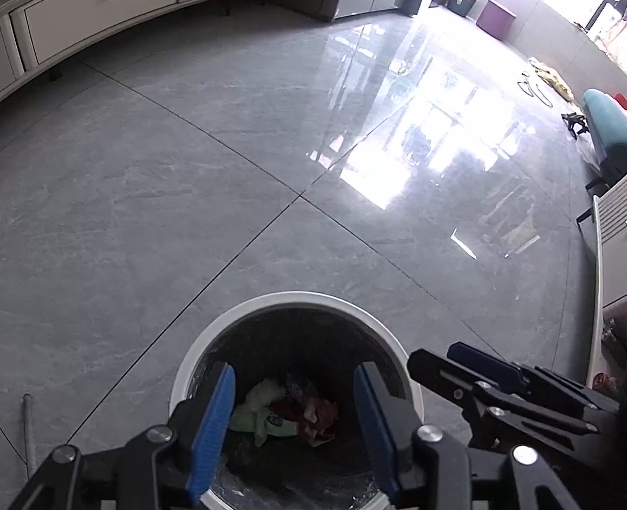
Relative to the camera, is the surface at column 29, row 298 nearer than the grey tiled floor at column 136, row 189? yep
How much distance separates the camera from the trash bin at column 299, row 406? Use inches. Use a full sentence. From the viewpoint of this photo, the trash bin at column 299, row 406 is 17.2 in away.
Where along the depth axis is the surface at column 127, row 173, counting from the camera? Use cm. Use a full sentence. Seen from the camera, the surface at column 127, row 173 lies at a depth of 66.4 cm.
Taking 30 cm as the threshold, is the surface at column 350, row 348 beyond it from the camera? yep
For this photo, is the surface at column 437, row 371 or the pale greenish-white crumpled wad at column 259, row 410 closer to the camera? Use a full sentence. Between the surface at column 437, row 371 and the pale greenish-white crumpled wad at column 259, row 410, the lens is nearest to the surface at column 437, row 371.
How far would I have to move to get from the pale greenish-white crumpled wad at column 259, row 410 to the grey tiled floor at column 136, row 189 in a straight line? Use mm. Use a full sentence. Going straight from the pale greenish-white crumpled wad at column 259, row 410 to the grey tiled floor at column 136, row 189 covers 531 mm.
